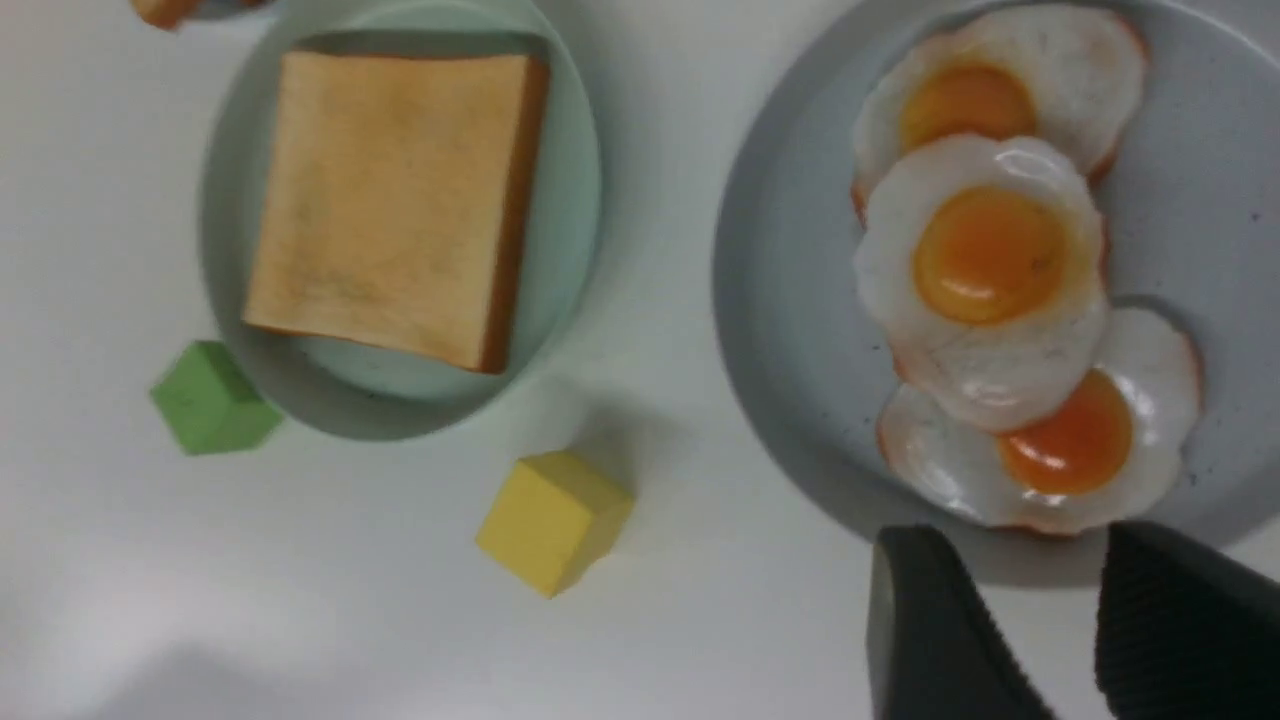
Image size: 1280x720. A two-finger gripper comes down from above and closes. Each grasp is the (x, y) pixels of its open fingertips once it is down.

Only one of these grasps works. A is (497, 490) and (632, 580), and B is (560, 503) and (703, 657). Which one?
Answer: A

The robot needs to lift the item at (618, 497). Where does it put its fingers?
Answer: [[498, 455], [648, 582]]

